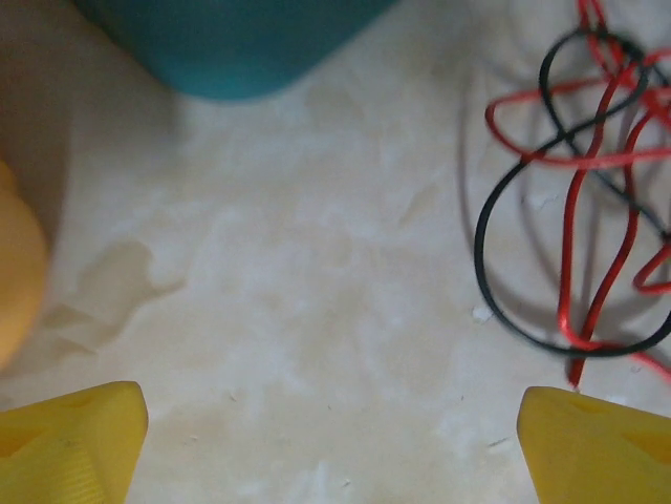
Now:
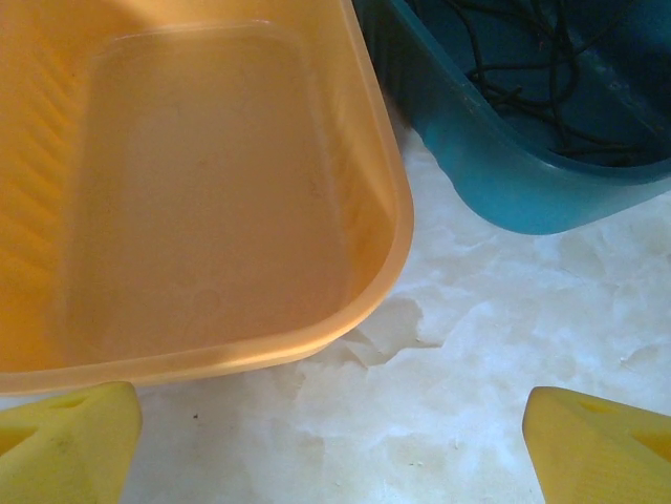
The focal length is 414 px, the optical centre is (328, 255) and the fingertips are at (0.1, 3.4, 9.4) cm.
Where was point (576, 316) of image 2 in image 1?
[342, 185]
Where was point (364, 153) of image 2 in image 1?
out of view
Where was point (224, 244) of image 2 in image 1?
out of view
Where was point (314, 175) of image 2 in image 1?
out of view
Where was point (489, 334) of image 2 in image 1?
[242, 246]
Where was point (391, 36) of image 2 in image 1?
out of view
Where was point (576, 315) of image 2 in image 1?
[341, 184]
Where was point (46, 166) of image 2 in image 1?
out of view
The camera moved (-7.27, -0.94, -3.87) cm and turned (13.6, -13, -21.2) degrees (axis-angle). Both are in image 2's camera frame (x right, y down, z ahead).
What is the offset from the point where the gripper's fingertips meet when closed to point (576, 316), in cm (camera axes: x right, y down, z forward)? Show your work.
Match in image 1: (342, 185)
Lens distortion: small
With the camera's turn undone = (342, 185) rotated by (-13.6, 13, 21.2) degrees = (443, 309)
Parallax in x = 443 - 576 = -133 px
Pixels from centre = 443 - 328 = 115 px
Depth = (focal length * move right - pixels from centre * move ahead) / parallax = (414 * (-7.27) - 115 * (-3.87)) / (-133) = (-3009.78 - (-445.05)) / (-133) = -2564.73 / (-133) = 19.3 cm
Right of the camera = (x - centre x) * depth / focal length = (576 - 328) * 19.3 / 414 = 11.6 cm
Down from the camera = (y - centre y) * depth / focal length = (316 - 255) * 19.3 / 414 = 2.8 cm
Offset = (right, down, depth) - fingertips = (11.6, 2.8, 19.3) - (0.1, 3.4, 9.4) = (11.5, -0.6, 9.9) cm
Between the fingers? no
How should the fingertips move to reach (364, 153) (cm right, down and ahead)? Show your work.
Match in image 1: out of view, so can't triangulate
Depth by eye ~ 17.2 cm
Right of the camera = (x - centre x) * depth / focal length = (364 - 328) * 17.2 / 414 = 1.5 cm
Down from the camera = (y - centre y) * depth / focal length = (153 - 255) * 17.2 / 414 = -4.2 cm
Offset = (right, down, depth) - fingertips = (1.5, -4.2, 17.2) - (0.1, 3.4, 9.4) = (1.4, -7.6, 7.8) cm
Between the fingers? no
